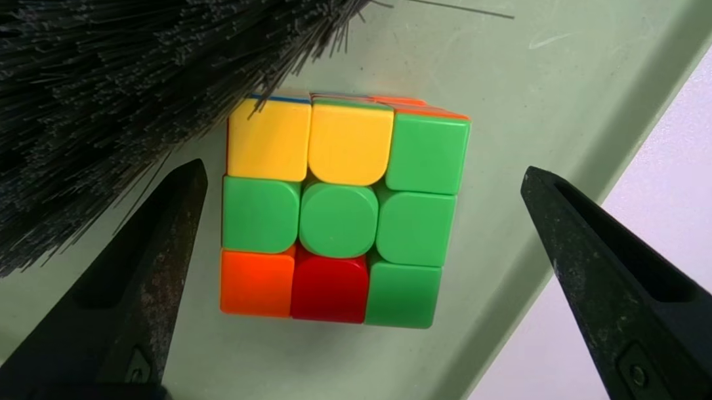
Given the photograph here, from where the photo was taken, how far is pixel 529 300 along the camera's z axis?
0.167 metres

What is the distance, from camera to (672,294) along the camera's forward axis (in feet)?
0.269

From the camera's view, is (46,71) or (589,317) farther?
(589,317)

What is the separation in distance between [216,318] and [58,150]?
0.349ft

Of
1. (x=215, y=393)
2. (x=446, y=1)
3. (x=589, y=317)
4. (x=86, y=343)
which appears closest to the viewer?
(x=86, y=343)

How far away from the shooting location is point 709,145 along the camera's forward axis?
0.166 meters

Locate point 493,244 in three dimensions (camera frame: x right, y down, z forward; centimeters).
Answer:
(5.3, 1.7, 16.8)

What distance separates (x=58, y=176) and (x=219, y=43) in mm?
44

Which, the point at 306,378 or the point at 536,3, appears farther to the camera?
the point at 306,378

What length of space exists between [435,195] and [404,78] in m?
0.061

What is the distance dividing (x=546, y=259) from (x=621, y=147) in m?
0.049

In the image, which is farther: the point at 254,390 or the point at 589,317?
the point at 254,390

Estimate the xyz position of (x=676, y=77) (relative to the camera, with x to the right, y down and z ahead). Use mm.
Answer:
(112, -43, 152)

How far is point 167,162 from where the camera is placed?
0.487ft

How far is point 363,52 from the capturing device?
0.143m

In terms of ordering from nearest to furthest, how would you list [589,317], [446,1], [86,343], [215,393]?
[86,343], [589,317], [446,1], [215,393]

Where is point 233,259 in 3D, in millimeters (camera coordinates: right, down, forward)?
(-30, 14, 101)

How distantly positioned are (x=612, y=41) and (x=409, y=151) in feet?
0.336

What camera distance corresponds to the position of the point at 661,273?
0.280 feet

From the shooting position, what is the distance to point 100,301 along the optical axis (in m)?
0.074

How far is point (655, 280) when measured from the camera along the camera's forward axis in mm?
85

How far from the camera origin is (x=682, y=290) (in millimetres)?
82

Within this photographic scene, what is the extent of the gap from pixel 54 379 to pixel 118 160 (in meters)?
0.038
